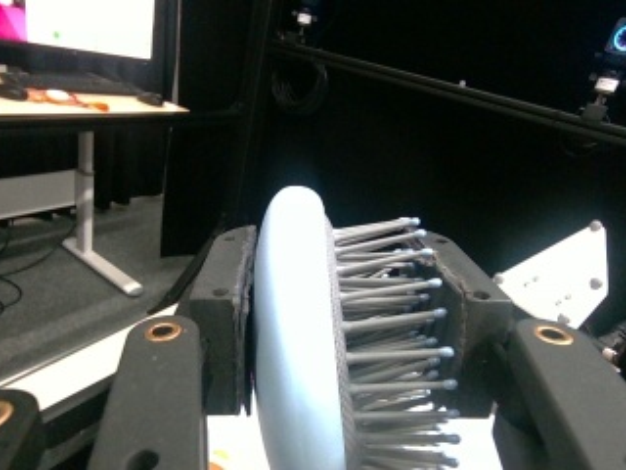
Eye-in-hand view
Which is the far one, the surface at x=546, y=34 or the surface at x=137, y=222? the surface at x=137, y=222
Which is the far one, the surface at x=294, y=141 or the surface at x=57, y=218? the surface at x=57, y=218
Which is the far one, the surface at x=362, y=77 or the surface at x=581, y=59? the surface at x=362, y=77
